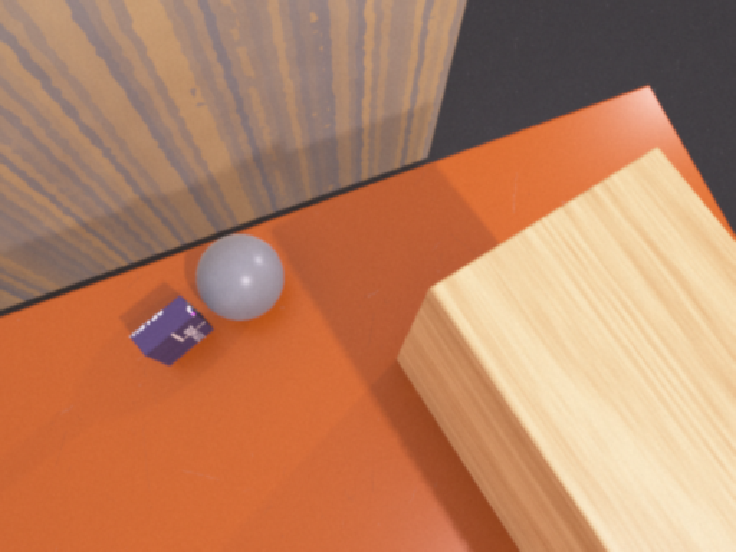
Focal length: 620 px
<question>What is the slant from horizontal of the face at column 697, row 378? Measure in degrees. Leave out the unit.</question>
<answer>0</answer>
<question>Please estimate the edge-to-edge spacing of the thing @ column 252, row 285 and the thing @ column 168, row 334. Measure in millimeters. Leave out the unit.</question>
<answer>7</answer>
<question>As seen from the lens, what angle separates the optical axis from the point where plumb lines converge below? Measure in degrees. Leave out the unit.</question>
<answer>15</answer>
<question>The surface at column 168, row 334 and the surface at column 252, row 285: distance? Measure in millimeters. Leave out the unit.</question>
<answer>56</answer>
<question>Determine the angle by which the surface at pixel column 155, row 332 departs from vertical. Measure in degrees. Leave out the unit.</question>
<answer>89</answer>
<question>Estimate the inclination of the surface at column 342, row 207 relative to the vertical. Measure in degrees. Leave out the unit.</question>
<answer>90</answer>
